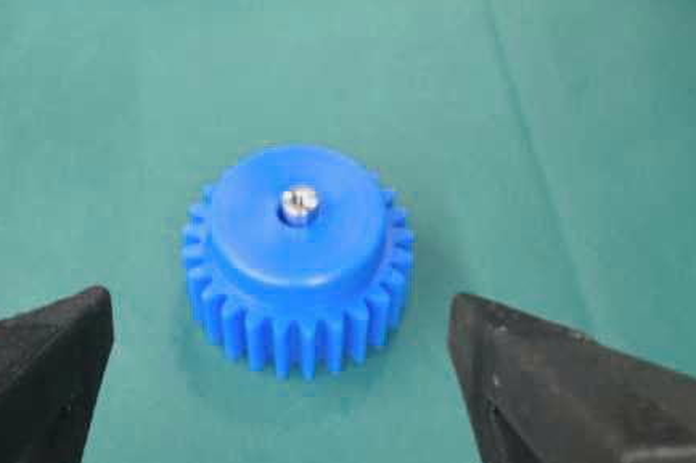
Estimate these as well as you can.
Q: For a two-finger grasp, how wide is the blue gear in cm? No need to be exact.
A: Approx. 8 cm.
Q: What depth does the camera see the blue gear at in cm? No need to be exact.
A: Approx. 33 cm.
